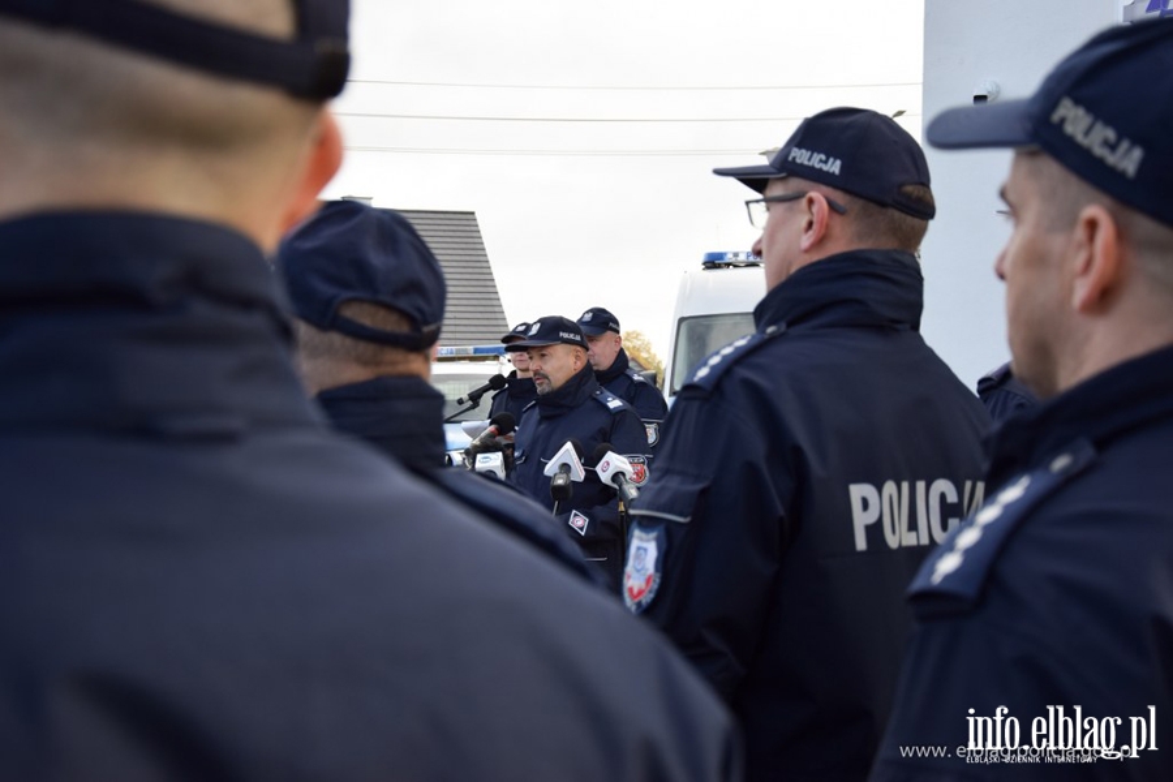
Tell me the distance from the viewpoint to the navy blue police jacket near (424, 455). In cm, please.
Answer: 248 cm
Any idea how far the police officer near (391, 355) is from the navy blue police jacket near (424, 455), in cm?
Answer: 13 cm
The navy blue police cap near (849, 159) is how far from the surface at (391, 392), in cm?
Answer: 81 cm
